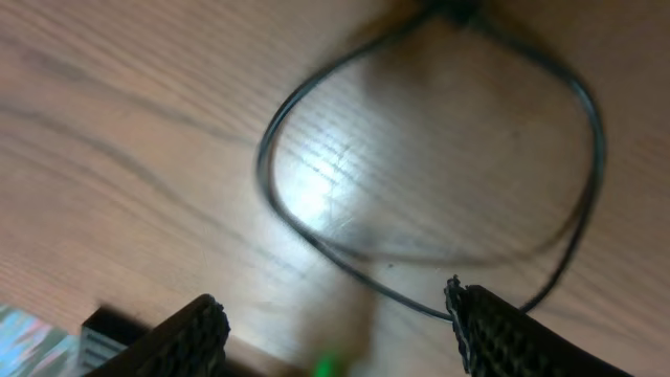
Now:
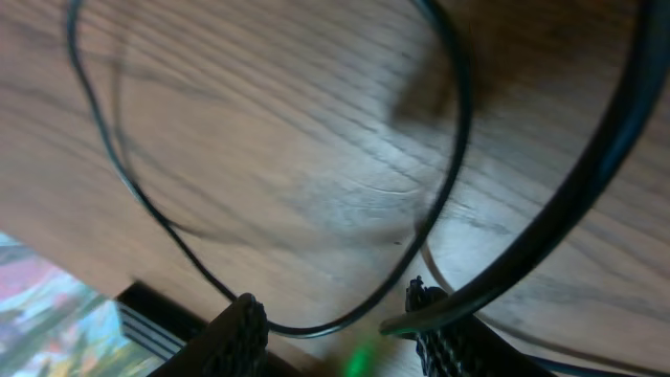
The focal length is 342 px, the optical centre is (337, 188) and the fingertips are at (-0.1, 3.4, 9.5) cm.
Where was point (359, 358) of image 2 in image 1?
[326, 366]
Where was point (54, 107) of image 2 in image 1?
[55, 132]
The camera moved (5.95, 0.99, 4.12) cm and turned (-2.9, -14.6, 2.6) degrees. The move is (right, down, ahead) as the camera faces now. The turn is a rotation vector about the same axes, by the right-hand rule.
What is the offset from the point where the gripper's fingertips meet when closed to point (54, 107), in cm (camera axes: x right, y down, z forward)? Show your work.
Match in image 1: (55, 132)
Lens distortion: small
Without the rotation = (55, 132) rotated by (2.9, 14.6, -2.6) degrees = (175, 133)
Parallax in x = 175 - 54 = 121 px
Pixels from centre = 175 - 337 = -162 px
Depth = (focal length * move right - pixels from centre * move ahead) / parallax = (342 * 5.95 - (-162) * 4.12) / 121 = (2034.9 - (-667.44)) / 121 = 2702.34 / 121 = 22.3 cm
Right of the camera ≈ -18.7 cm
Down from the camera ≈ -5.4 cm
From the fingertips = (right, down, depth) - fingertips = (-18.7, -5.4, 22.3) - (-0.1, 3.4, 9.5) = (-18.6, -8.8, 12.8) cm
Between the fingers? no
